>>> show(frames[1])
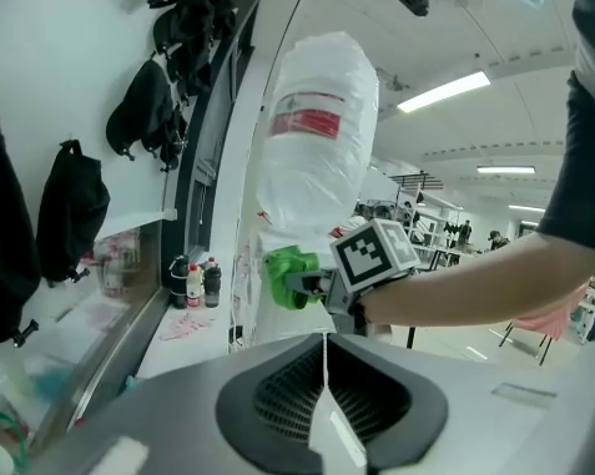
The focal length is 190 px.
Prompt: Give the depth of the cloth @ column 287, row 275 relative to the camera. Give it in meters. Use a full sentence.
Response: The cloth @ column 287, row 275 has a depth from the camera of 0.31m.

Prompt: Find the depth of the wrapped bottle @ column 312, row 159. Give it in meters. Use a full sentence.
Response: Seen from the camera, the wrapped bottle @ column 312, row 159 lies at a depth of 0.35m.

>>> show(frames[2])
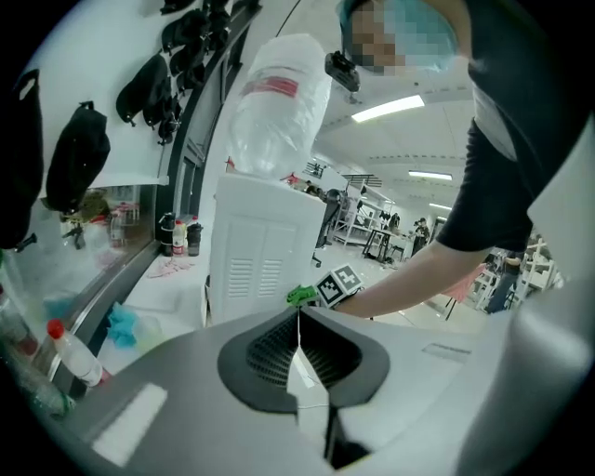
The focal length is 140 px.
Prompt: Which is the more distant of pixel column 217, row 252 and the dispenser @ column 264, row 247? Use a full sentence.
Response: In terms of distance to the camera, between pixel column 217, row 252 and the dispenser @ column 264, row 247 the larger belongs to the dispenser @ column 264, row 247.

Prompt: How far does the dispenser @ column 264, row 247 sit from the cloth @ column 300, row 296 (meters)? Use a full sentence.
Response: A straight line from the cloth @ column 300, row 296 to the dispenser @ column 264, row 247 would be 0.20m long.

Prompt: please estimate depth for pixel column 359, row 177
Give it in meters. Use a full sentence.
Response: Pixel column 359, row 177 sits 4.88m from the camera.

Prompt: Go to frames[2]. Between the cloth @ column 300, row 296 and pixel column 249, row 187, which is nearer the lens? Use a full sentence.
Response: Of pixel column 249, row 187 and the cloth @ column 300, row 296, nearest the camera position is pixel column 249, row 187.

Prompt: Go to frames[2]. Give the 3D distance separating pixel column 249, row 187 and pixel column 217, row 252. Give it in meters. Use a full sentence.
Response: Measured point to point, pixel column 249, row 187 and pixel column 217, row 252 are 0.15m apart.

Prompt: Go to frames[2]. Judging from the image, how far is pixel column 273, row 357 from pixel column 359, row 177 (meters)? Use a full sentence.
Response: A straight line from pixel column 273, row 357 to pixel column 359, row 177 would be 5.85m long.

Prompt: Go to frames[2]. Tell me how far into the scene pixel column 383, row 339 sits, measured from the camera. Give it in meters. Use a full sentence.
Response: Measured from the camera, pixel column 383, row 339 is 0.06m away.

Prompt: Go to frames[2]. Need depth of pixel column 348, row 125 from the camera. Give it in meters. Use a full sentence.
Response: The camera is separated from pixel column 348, row 125 by 2.49m.

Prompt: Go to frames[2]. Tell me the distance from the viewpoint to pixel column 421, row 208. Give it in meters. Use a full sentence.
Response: The distance between the lens and pixel column 421, row 208 is 3.99m.

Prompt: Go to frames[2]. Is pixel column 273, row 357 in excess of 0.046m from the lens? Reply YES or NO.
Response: YES

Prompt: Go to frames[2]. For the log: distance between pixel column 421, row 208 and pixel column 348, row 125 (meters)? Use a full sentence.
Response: The distance separating pixel column 421, row 208 and pixel column 348, row 125 is roughly 3.90m.

